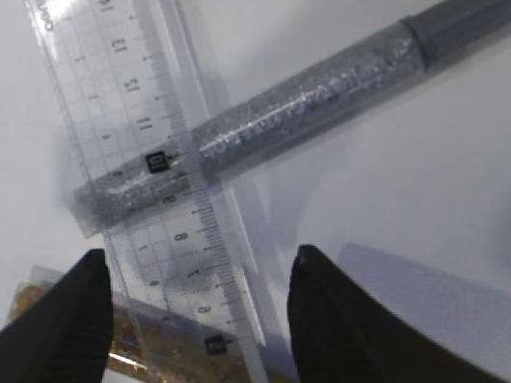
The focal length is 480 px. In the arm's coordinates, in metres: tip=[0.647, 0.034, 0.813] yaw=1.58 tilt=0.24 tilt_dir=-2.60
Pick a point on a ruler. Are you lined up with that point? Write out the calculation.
Ruler: pixel (101, 8)
Going straight down, the gripper lands at: (202, 242)
Error right in the image ≈ -0.027 m
Error up in the image ≈ 0.063 m
Image right, in the arm's axes = (cos(yaw), sin(yaw)) = (cos(1.58), sin(1.58)) = (-0.009, 1.000)
Image up, in the arm's axes = (-sin(yaw), cos(yaw)) = (-1.000, -0.009)
Move = error right × image right + error up × image up = -0.027 × (-0.009, 1.000) + 0.063 × (-1.000, -0.009) = (-0.063, -0.028) m
Goal = tip + move = (0.647, 0.034) + (-0.063, -0.028) = (0.584, 0.006) m
Length of the move = √((-0.063)² + (-0.028)²) = 0.069 m
Lined up (within 0.02 m)? 0.069 ≥ 0.02, so no
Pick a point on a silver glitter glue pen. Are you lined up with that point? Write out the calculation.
Silver glitter glue pen: pixel (332, 88)
Going straight down, the gripper lands at: (202, 242)
Error right in the image ≈ 0.031 m
Error up in the image ≈ 0.044 m
Image right, in the arm's axes = (cos(yaw), sin(yaw)) = (cos(1.58), sin(1.58)) = (-0.009, 1.000)
Image up, in the arm's axes = (-sin(yaw), cos(yaw)) = (-1.000, -0.009)
Move = error right × image right + error up × image up = 0.031 × (-0.009, 1.000) + 0.044 × (-1.000, -0.009) = (-0.044, 0.031) m
Goal = tip + move = (0.647, 0.034) + (-0.044, 0.031) = (0.603, 0.065) m
Length of the move = √((-0.044)² + 0.031²) = 0.054 m
Lined up (within 0.02 m)? 0.054 ≥ 0.02, so no
